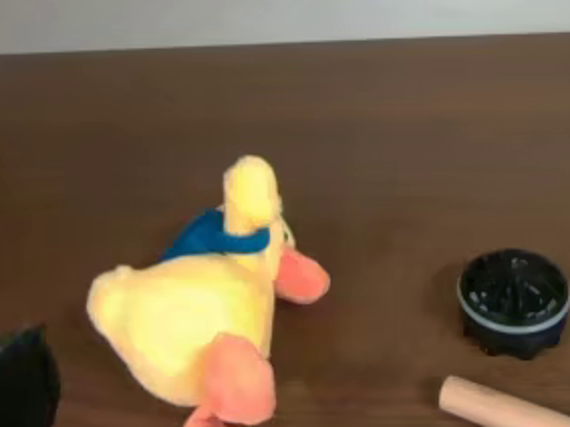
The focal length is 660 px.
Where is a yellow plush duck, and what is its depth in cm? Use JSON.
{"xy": [180, 315], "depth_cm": 26.6}
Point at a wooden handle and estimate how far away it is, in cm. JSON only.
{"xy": [534, 425], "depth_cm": 25.5}
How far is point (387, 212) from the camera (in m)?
0.404
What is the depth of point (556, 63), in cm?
55.0
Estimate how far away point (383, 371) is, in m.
0.301
